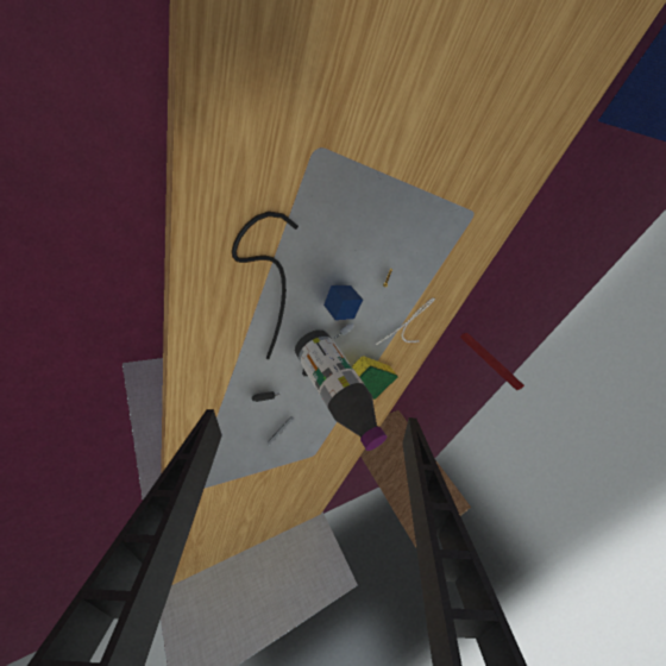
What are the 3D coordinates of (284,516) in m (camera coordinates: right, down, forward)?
(-0.147, 0.562, 1.018)

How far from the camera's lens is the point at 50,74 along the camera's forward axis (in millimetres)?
791

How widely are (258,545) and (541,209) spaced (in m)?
2.520

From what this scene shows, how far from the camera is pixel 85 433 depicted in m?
1.595

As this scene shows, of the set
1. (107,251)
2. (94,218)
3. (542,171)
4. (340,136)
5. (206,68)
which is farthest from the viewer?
(107,251)

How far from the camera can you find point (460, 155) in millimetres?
397

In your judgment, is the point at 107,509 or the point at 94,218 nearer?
the point at 94,218

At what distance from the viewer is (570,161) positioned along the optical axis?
2028mm

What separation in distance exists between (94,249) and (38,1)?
1.941 ft

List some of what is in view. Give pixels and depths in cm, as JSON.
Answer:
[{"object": "bottle", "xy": [339, 387], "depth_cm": 42.0}, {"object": "plug", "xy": [345, 330], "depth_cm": 50.7}, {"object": "cube", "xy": [343, 302], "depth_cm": 42.0}, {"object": "sponge", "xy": [375, 375], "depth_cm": 60.2}]

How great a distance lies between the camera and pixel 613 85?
69.35 inches

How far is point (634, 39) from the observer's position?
16.07 inches

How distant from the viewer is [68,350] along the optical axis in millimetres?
1274

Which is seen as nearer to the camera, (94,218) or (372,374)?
(372,374)

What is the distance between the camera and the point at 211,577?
3.196 ft

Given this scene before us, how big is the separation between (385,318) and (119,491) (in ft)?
7.481

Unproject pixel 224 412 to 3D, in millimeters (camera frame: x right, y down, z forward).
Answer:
(-166, 121, 509)

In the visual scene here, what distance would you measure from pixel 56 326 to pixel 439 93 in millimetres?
1410
